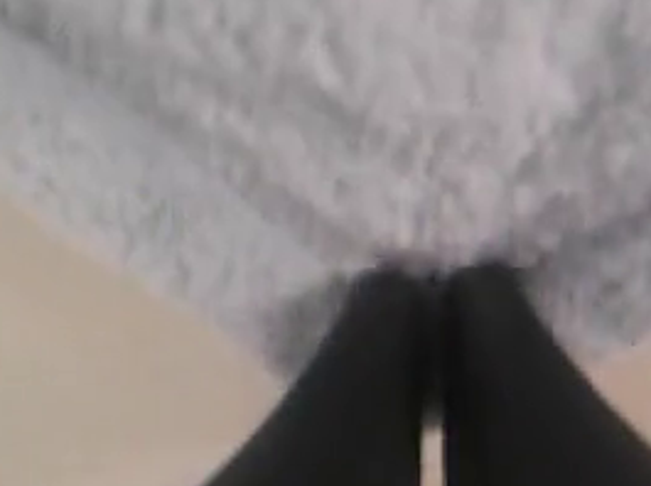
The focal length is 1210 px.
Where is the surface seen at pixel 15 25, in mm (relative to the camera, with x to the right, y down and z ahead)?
(-28, -20, 110)

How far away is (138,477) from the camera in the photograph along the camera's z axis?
0.160 meters

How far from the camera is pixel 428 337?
0.353 ft

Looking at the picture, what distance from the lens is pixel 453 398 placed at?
0.105 metres

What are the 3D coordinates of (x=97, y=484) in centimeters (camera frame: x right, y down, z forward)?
(-2.9, 3.0, 16.3)

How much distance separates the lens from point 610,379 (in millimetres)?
126

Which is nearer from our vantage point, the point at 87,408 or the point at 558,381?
the point at 558,381

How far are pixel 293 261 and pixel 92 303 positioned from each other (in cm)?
2.4

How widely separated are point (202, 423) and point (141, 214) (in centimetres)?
3.5

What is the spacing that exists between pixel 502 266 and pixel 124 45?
4.2cm

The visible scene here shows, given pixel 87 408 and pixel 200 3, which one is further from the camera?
pixel 87 408

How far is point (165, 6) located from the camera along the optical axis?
0.106m

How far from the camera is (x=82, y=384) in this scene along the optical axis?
0.479ft

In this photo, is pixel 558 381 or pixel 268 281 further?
pixel 268 281

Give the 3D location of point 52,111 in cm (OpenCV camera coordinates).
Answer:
(-2.5, -1.2, 11.5)

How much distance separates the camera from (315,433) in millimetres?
86

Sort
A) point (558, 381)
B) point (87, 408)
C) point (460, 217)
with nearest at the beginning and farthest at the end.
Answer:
point (558, 381), point (460, 217), point (87, 408)

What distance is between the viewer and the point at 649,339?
0.394ft

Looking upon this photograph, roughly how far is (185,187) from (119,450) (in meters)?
0.049

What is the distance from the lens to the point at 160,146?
11.7 cm

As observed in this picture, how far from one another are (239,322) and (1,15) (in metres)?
0.041

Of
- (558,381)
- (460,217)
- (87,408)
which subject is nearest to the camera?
(558,381)
